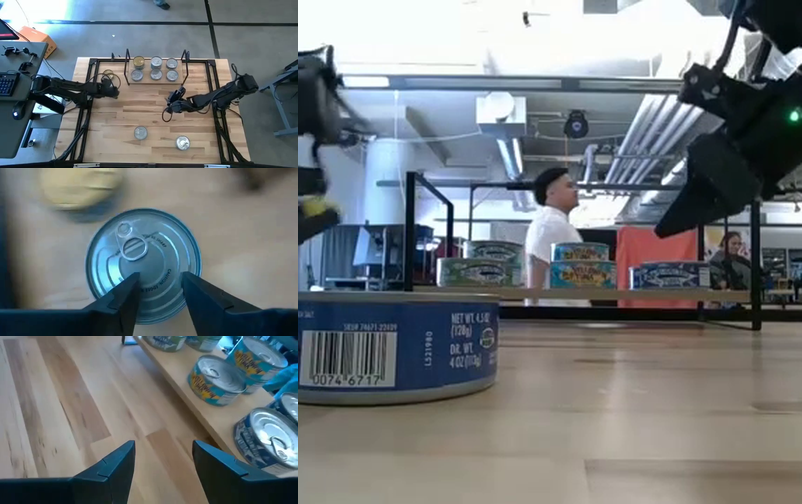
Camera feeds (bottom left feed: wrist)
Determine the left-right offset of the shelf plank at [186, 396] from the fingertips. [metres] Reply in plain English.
Centering the tool tip on the shelf plank at [186, 396] calls for a sideways translation of 0.042 m right.
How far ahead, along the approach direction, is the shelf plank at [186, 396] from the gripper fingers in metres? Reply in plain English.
The gripper's remaining advance to be level with the shelf plank at [186, 396] is 0.133 m.
